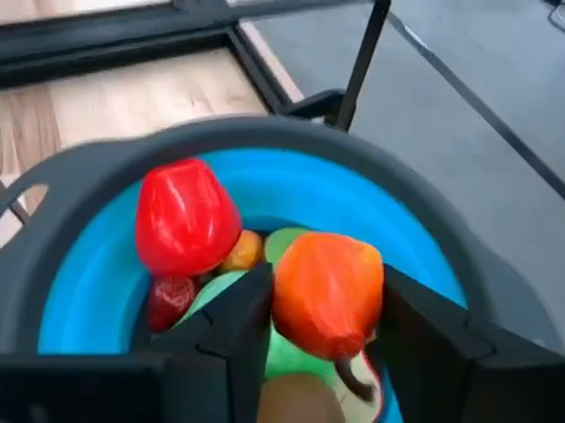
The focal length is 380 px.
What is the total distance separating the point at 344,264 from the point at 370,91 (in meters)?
1.821

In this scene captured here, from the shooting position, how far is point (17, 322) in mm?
136

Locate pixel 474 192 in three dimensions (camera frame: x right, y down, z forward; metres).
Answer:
(0.766, -0.077, 1.512)

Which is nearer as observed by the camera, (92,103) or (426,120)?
(92,103)

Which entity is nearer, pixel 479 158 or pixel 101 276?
pixel 101 276

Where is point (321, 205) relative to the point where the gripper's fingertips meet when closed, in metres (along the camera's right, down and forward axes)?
(0.011, -0.023, 0.113)

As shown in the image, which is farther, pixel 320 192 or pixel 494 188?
pixel 494 188

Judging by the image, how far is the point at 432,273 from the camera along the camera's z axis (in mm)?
187

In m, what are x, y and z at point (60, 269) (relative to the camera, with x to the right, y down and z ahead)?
(-0.092, 0.024, 0.160)

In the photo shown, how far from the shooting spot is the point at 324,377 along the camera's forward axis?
0.166 metres

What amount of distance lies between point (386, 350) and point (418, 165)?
1.572 meters

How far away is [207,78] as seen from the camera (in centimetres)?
40.7

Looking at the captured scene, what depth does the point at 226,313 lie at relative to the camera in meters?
0.073

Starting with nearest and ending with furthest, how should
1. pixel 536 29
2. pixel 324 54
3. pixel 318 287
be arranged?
pixel 318 287 → pixel 324 54 → pixel 536 29

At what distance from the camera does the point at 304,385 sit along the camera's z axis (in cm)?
15.9

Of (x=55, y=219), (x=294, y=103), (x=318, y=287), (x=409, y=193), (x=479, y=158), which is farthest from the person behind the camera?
(x=479, y=158)

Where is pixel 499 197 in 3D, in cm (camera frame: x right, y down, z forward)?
(86.6, -5.4, 151.2)

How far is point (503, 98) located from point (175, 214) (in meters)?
2.106

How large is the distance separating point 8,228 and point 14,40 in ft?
1.062

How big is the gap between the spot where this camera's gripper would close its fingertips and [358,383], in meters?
0.084

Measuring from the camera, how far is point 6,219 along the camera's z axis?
0.161 m

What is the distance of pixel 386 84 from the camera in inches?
71.31

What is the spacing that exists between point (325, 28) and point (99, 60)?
1.756 meters

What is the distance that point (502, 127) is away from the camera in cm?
174.1

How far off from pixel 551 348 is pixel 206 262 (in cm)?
15.4

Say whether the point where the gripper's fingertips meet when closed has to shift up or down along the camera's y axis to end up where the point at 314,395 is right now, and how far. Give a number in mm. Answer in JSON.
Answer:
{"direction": "down", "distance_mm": 57}

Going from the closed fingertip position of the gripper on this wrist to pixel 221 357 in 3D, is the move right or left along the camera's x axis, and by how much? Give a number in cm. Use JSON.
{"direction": "left", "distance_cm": 2.1}
